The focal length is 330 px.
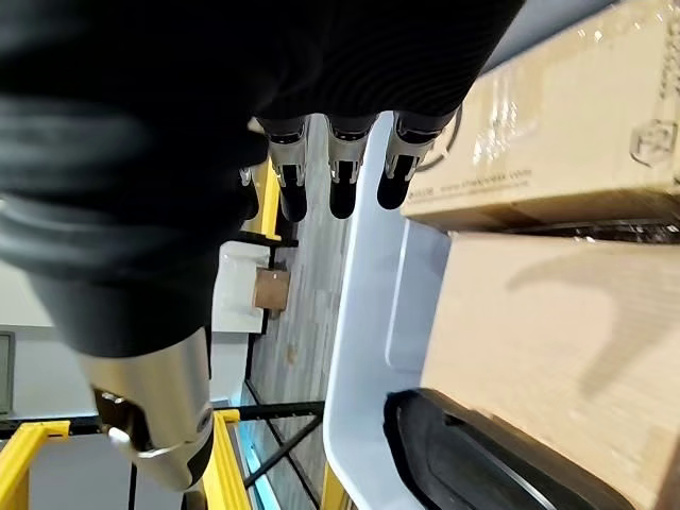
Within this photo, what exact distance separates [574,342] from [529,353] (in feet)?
0.126

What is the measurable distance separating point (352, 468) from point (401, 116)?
0.419 metres

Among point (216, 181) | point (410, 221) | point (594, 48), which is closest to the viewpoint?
point (216, 181)

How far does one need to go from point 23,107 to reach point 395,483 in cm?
45.5

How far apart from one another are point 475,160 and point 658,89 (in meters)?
0.133

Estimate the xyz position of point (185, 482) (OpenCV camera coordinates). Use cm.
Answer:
(-3.4, 5.3, 8.4)

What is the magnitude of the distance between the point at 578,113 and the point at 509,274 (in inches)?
5.47

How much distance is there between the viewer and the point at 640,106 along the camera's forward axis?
204 millimetres

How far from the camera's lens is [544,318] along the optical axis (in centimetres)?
28.0

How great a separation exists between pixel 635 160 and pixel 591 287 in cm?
9.3

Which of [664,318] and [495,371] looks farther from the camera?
[495,371]

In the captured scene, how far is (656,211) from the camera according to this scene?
21.9 centimetres

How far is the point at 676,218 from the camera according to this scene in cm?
21.8

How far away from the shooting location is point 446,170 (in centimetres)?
34.8

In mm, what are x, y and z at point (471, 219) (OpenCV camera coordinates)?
(153, -54, 350)

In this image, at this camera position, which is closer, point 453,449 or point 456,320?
point 453,449

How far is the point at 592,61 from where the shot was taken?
231 mm

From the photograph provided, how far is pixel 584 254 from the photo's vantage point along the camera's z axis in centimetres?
25.8

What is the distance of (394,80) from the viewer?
3.06 inches

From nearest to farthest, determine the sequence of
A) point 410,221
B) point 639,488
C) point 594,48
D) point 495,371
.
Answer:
point 639,488, point 594,48, point 495,371, point 410,221

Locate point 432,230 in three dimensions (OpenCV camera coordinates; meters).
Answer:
(0.148, -0.056, 0.457)

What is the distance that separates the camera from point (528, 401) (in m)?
0.285
